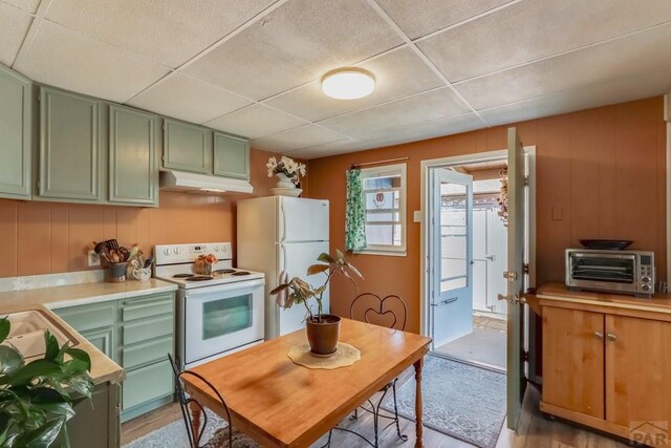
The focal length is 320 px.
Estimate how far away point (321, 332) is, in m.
1.584
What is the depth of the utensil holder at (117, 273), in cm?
260.4
